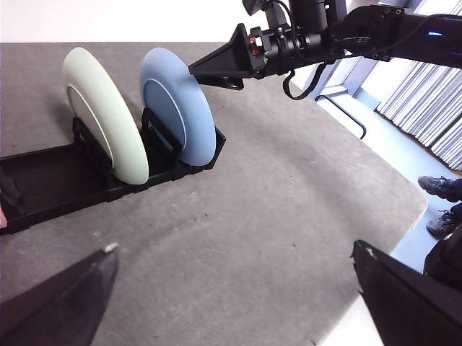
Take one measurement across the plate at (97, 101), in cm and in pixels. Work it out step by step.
Physical span ≈ 18.3 cm
Edges: (67, 55), (146, 180)
Span in the image = sqrt((146 - 67)^2 + (180 - 55)^2) = 148 px
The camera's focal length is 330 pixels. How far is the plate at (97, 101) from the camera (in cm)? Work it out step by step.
Depth = focal length * physical span / span in the image = 330 * 18.3 / 148 = 40.8 cm
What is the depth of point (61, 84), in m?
0.64
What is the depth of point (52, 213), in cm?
43.5
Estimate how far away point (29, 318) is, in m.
0.08
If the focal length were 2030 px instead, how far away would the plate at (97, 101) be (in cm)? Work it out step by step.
Depth = focal length * physical span / span in the image = 2030 * 18.3 / 148 = 251.0 cm
